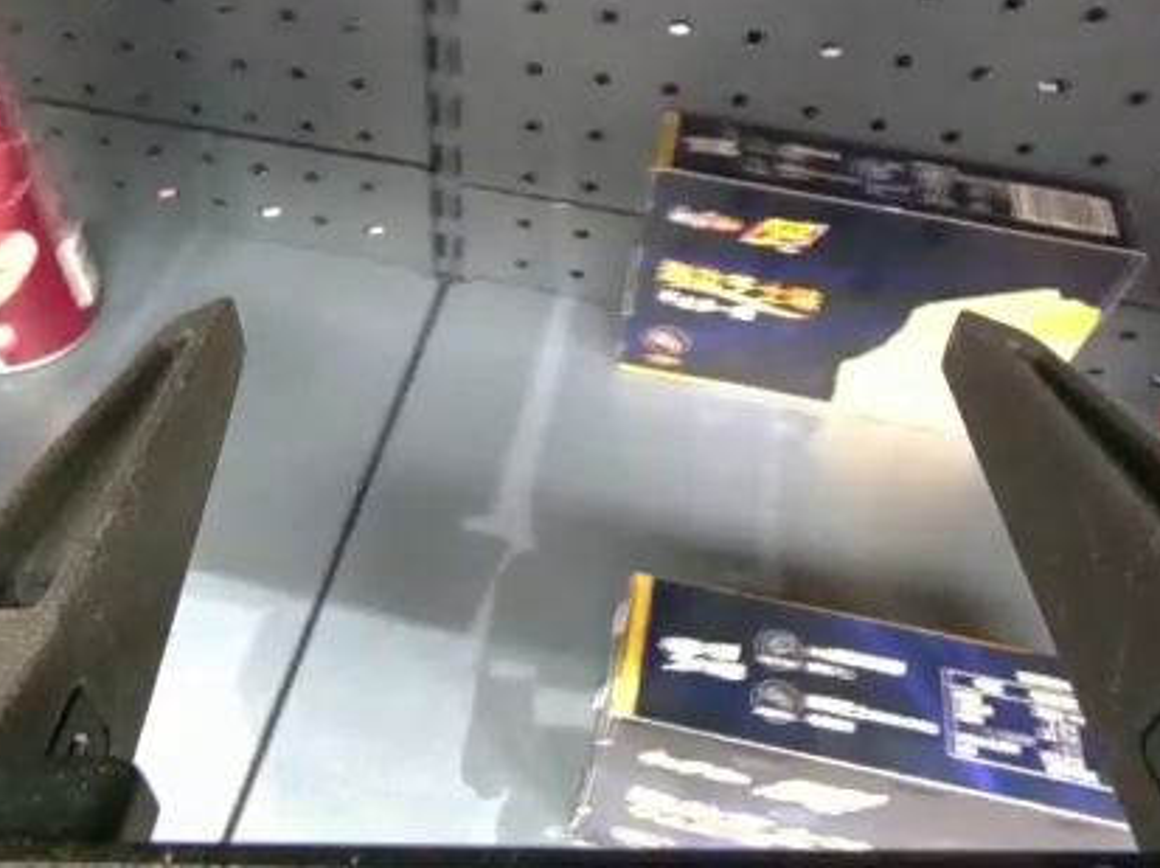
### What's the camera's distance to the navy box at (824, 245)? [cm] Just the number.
31.4

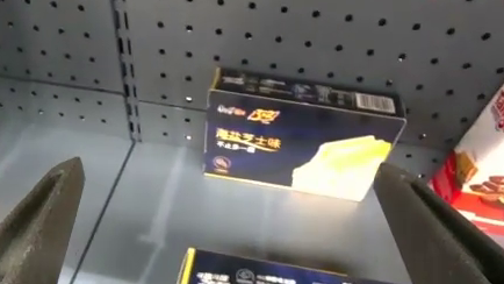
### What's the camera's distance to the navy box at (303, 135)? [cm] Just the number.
32.4

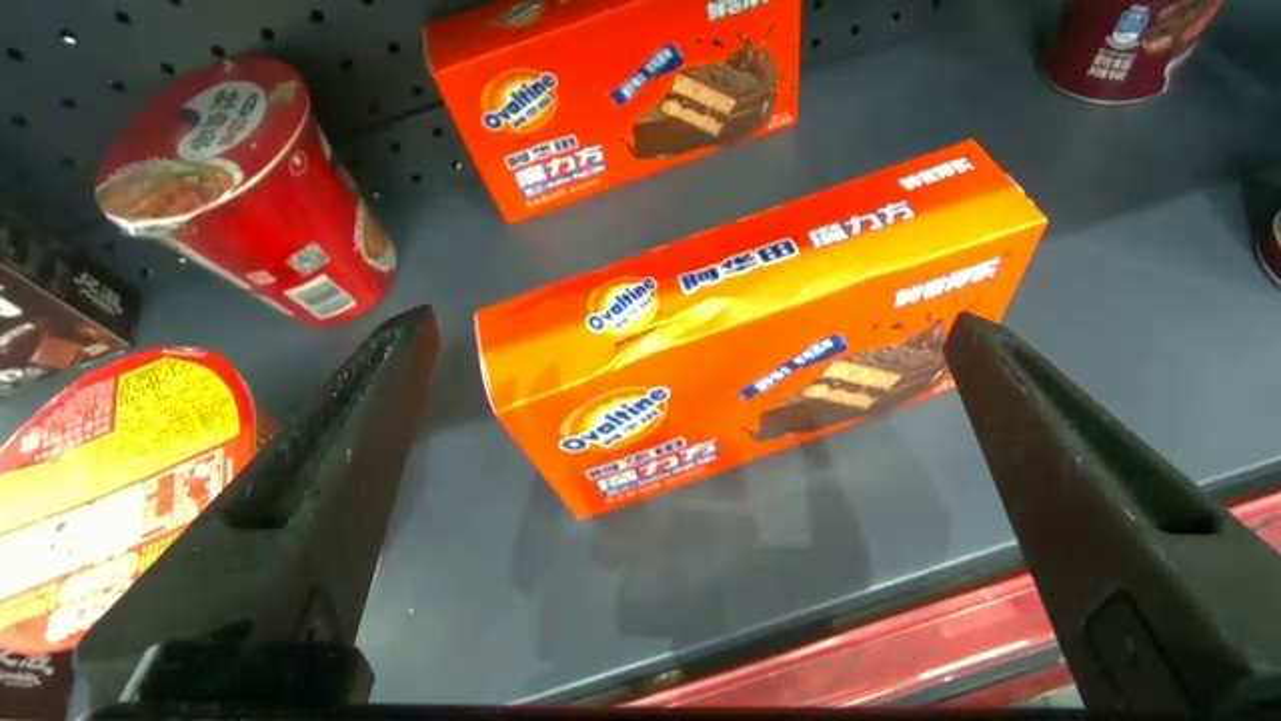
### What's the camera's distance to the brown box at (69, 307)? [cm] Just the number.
34.4

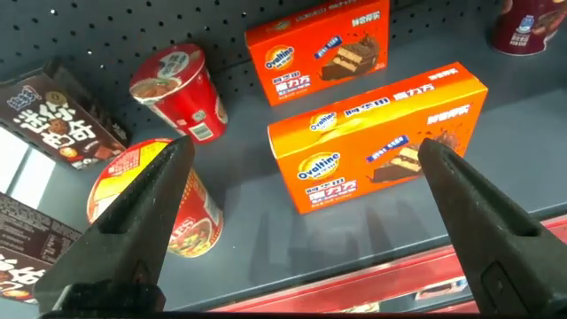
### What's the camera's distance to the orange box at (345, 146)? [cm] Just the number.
24.2

